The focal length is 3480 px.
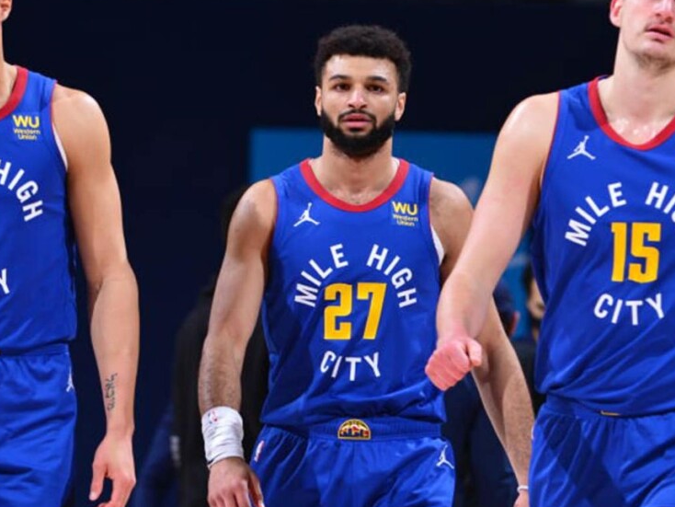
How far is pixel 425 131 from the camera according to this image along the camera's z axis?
20121mm

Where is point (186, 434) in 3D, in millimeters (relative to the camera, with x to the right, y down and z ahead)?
(-581, 696, 13366)

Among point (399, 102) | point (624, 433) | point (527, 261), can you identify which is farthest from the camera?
point (527, 261)

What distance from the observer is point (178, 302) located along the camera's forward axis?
19957 mm

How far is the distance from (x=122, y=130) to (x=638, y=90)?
34.1ft

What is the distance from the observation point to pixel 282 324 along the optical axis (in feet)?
36.0

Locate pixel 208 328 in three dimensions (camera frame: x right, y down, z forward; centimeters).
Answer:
(-45, 26, 1219)

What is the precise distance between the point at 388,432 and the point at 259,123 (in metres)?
9.38

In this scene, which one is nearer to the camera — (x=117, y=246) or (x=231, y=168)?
(x=117, y=246)

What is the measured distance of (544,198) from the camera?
9688mm

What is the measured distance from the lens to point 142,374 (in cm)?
1997

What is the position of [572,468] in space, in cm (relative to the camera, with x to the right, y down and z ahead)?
(64, 59, 953)

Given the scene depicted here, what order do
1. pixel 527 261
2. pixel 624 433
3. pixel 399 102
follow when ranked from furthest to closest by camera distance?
1. pixel 527 261
2. pixel 399 102
3. pixel 624 433

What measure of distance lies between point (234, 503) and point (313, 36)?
9672 millimetres

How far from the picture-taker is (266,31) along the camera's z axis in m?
19.9

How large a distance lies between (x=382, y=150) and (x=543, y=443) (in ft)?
5.83

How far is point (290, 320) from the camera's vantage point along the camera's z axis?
35.8ft

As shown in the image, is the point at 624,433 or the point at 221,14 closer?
the point at 624,433

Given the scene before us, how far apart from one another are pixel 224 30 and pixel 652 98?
33.8 ft

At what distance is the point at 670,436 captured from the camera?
931cm

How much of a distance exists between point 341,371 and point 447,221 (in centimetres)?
67

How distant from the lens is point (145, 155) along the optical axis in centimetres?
1993

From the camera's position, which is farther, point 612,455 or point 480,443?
point 480,443
